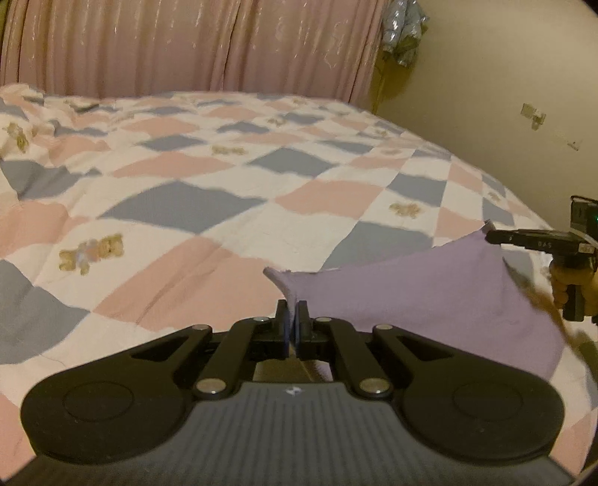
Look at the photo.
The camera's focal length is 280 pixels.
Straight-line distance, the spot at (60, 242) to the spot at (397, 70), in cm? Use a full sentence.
The segment joining the spot at (60, 242) and the spot at (397, 70) has a length of 251.4 cm.

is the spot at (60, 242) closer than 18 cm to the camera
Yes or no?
no

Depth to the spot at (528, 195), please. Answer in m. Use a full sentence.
The depth of the spot at (528, 195) is 1.361 m.

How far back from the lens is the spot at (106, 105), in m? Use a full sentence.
In this image, the depth of the spot at (106, 105) is roughly 0.716 m.

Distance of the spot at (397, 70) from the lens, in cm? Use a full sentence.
From the lens, the spot at (397, 70) is about 193.6 cm away.

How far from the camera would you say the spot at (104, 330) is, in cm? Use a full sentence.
The spot at (104, 330) is at a depth of 18.3 cm.

